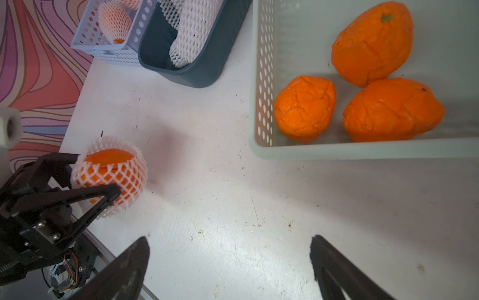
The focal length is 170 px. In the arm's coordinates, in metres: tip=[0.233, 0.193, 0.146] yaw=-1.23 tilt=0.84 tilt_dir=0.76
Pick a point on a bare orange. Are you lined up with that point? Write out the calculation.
Bare orange: pixel (305, 103)
Going straight down, the gripper lands at: (274, 222)
Error right in the image ≈ 0.048 m
Error up in the image ≈ 0.112 m
Image right, in the arm's axes = (cos(yaw), sin(yaw)) = (cos(-1.23), sin(-1.23)) = (0.334, -0.942)
Image up, in the arm's axes = (-sin(yaw), cos(yaw)) = (0.942, 0.334)
Move = error right * image right + error up * image up = 0.048 * (0.334, -0.942) + 0.112 * (0.942, 0.334) = (0.122, -0.008) m
Target = tip + move = (0.233, 0.193) + (0.122, -0.008) = (0.355, 0.185) m
Distance to move = sqrt(0.122^2 + (-0.008)^2) = 0.122 m
Lined up (within 0.02 m)? 0.122 >= 0.02, so no
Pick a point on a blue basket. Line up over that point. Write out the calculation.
Blue basket: pixel (198, 74)
Going straight down, the gripper lands at: (274, 222)
Error right in the image ≈ -0.099 m
Error up in the image ≈ 0.204 m
Image right, in the arm's axes = (cos(yaw), sin(yaw)) = (cos(-1.23), sin(-1.23)) = (0.334, -0.942)
Image up, in the arm's axes = (-sin(yaw), cos(yaw)) = (0.942, 0.334)
Move = error right * image right + error up * image up = -0.099 * (0.334, -0.942) + 0.204 * (0.942, 0.334) = (0.159, 0.161) m
Target = tip + move = (0.233, 0.193) + (0.159, 0.161) = (0.392, 0.354) m
Distance to move = sqrt(0.159^2 + 0.161^2) = 0.226 m
Lined up to begin with (within 0.02 m)? 0.226 >= 0.02, so no
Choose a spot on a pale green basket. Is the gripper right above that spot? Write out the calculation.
Pale green basket: pixel (297, 28)
Going straight down, the gripper lands at: (274, 222)
Error right in the image ≈ 0.051 m
Error up in the image ≈ 0.259 m
Image right, in the arm's axes = (cos(yaw), sin(yaw)) = (cos(-1.23), sin(-1.23)) = (0.334, -0.942)
Image up, in the arm's axes = (-sin(yaw), cos(yaw)) = (0.942, 0.334)
Move = error right * image right + error up * image up = 0.051 * (0.334, -0.942) + 0.259 * (0.942, 0.334) = (0.261, 0.038) m
Target = tip + move = (0.233, 0.193) + (0.261, 0.038) = (0.494, 0.231) m
Distance to move = sqrt(0.261^2 + 0.038^2) = 0.264 m
Lined up (within 0.02 m)? 0.264 >= 0.02, so no
